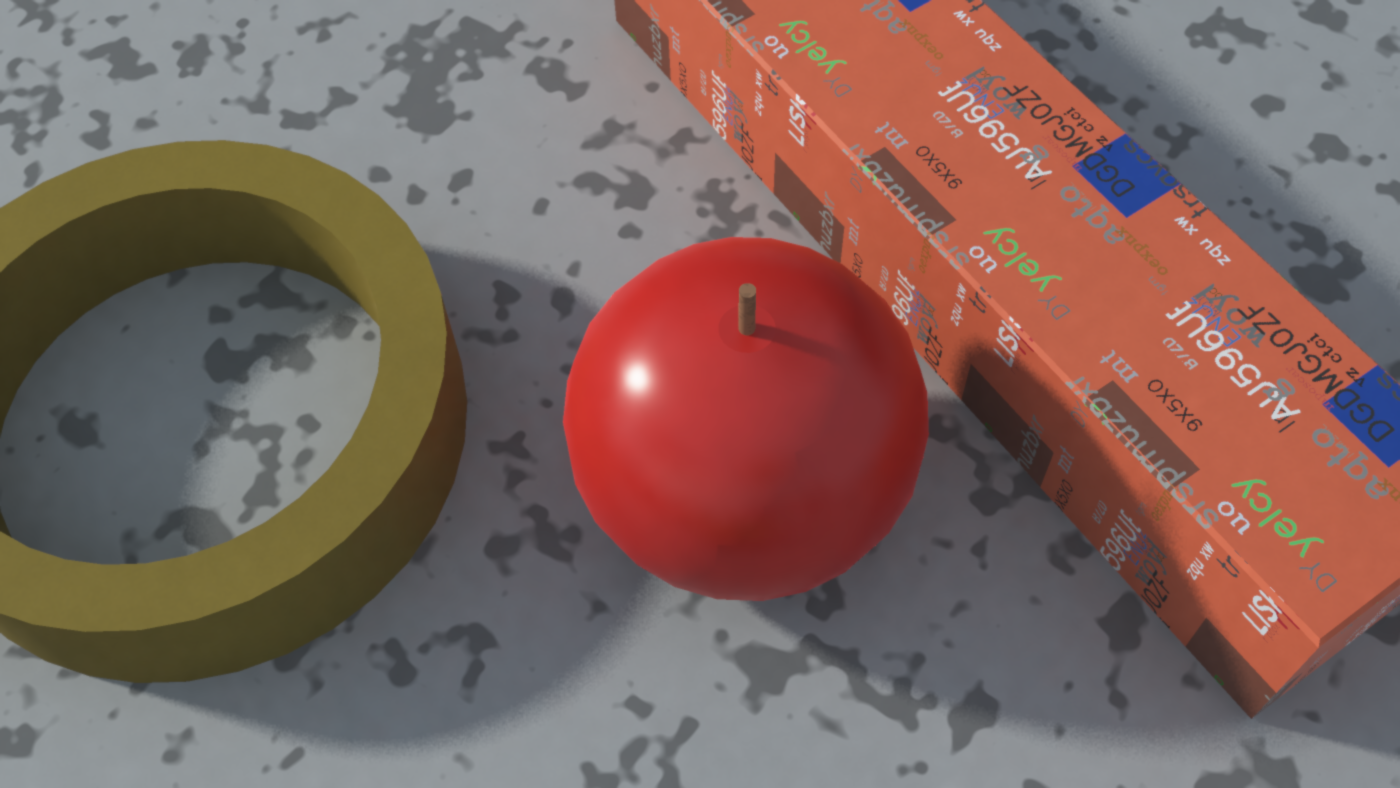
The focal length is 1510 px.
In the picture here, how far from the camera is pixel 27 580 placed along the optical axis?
24.2cm

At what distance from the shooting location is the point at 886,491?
23.2cm

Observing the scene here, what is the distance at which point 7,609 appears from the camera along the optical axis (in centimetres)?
23.9

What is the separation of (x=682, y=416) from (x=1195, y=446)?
0.08 meters

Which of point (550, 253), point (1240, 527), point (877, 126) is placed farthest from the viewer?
point (550, 253)

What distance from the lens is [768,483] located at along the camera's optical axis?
0.730ft

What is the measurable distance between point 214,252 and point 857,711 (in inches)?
6.04

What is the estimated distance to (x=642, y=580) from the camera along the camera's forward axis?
0.27 metres

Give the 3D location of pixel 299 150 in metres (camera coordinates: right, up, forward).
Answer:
(-0.084, 0.051, 0.316)

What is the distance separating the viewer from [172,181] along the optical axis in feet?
0.93

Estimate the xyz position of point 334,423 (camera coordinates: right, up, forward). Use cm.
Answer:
(-6.8, -0.6, 28.3)

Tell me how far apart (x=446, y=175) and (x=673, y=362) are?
107mm

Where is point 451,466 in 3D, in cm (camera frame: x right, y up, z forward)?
(-4.5, -1.3, 27.3)

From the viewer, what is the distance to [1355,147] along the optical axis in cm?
31.1

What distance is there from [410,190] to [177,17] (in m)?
0.07

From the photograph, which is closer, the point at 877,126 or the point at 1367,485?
the point at 1367,485

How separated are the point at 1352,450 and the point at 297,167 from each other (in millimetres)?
190

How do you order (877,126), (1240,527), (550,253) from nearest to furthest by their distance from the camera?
1. (1240,527)
2. (877,126)
3. (550,253)

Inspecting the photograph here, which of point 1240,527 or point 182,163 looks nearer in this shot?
point 1240,527

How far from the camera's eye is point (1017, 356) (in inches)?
10.00

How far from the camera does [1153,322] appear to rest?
0.25 meters

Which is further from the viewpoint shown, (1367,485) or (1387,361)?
(1387,361)

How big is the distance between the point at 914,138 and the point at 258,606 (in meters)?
0.14
